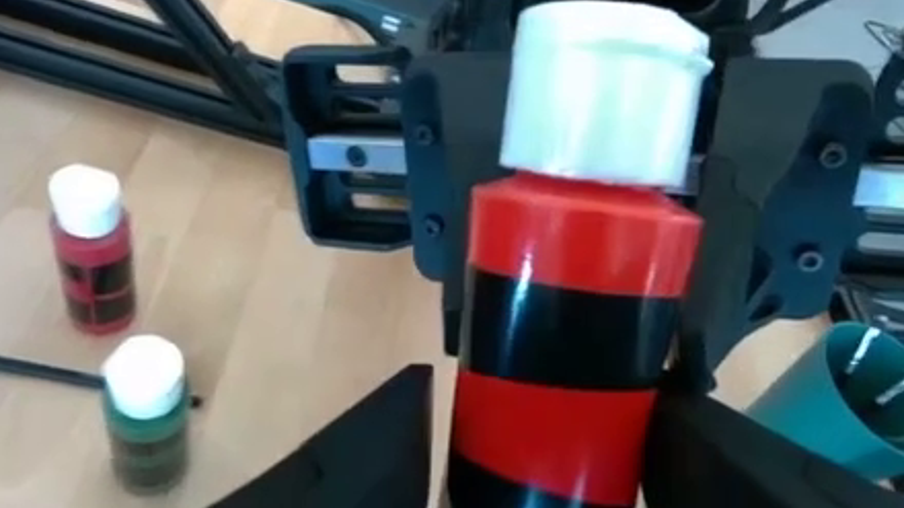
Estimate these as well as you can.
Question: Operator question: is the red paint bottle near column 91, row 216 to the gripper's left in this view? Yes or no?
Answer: yes

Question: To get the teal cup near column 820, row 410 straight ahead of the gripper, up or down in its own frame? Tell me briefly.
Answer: Go down.

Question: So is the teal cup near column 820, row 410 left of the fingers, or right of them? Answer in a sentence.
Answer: Aligning the TCP with the teal cup near column 820, row 410 requires a shift to the right.

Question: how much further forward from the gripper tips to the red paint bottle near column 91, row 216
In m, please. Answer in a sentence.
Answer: The along-axis distance from the fingertips to the red paint bottle near column 91, row 216 works out to 0.192 m.

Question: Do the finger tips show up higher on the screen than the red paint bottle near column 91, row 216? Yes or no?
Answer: No.

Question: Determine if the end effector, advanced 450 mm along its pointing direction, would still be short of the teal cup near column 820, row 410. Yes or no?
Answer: no

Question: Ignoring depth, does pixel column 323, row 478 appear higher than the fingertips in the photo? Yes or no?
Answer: No.

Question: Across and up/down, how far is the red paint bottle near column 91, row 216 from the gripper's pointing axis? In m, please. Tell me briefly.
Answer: Move the gripper 0.184 m left and 0.022 m down.

